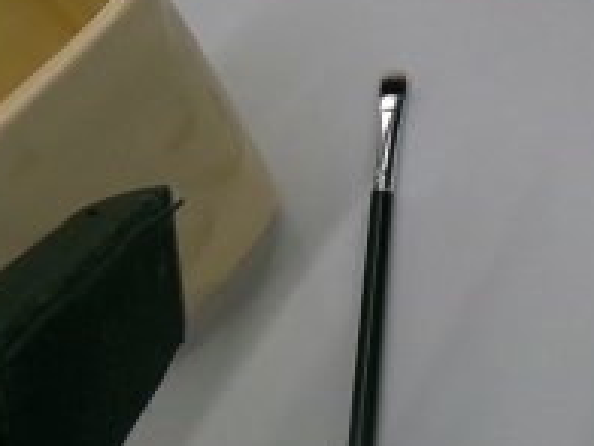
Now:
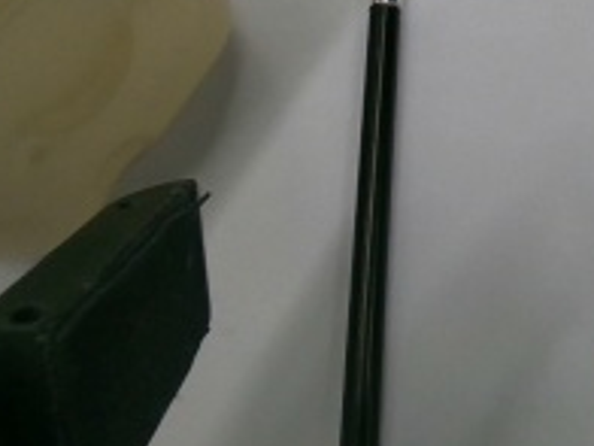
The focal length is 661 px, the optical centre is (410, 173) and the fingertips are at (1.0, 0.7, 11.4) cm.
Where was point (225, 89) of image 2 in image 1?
[268, 253]
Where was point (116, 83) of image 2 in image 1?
[201, 250]
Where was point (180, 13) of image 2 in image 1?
[240, 200]
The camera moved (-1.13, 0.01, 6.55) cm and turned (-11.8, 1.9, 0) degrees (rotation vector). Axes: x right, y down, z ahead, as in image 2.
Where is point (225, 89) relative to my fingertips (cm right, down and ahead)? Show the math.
Match in image 1: (268, 253)
Lens distortion: small, but the shift is too small to rely on once the turn is undone
Depth by eye ~ 15.5 cm
Right of the camera = (x - centre x) * depth / focal length = (225 - 410) * 15.5 / 661 = -4.3 cm
Down from the camera = (y - centre y) * depth / focal length = (89 - 173) * 15.5 / 661 = -2.0 cm
From the fingertips = (right, down, depth) - fingertips = (-4.3, -2.0, 15.5) - (1.0, 0.7, 11.4) = (-5.3, -2.7, 4.1) cm
If I closed now, would that point be between the fingertips? no
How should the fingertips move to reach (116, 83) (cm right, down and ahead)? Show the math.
Match in image 1: (201, 250)
Lens distortion: small
Without the rotation = (201, 250) rotated by (11.8, -1.9, 0) degrees = (177, 113)
Disparity in x = 177 - 116 = 61 px
Pixels from centre = 177 - 410 = -233 px
Depth = (focal length * move right - pixels from centre * move ahead) / disparity = (661 * (-1.13) - (-233) * 6.55) / 61 = (-746.93 - (-1526.15)) / 61 = 779.22 / 61 = 12.8 cm
Right of the camera = (x - centre x) * depth / focal length = (116 - 410) * 12.8 / 661 = -5.7 cm
Down from the camera = (y - centre y) * depth / focal length = (83 - 173) * 12.8 / 661 = -1.7 cm
From the fingertips = (right, down, depth) - fingertips = (-5.7, -1.7, 12.8) - (1.0, 0.7, 11.4) = (-6.7, -2.4, 1.4) cm
If I closed now, would that point be between the fingertips? no
